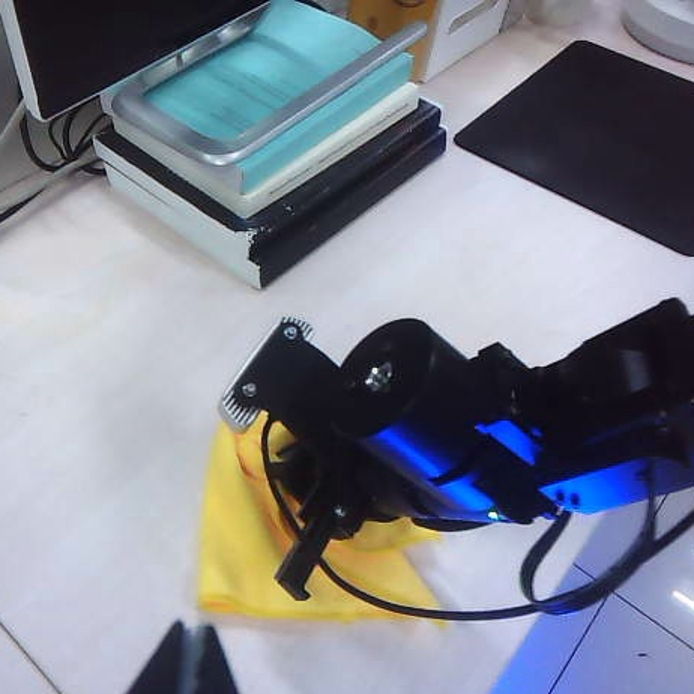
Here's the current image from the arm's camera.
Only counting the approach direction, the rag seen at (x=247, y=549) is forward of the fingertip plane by 26.9 cm.
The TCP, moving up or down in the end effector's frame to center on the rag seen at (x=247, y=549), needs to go 24.6 cm down.
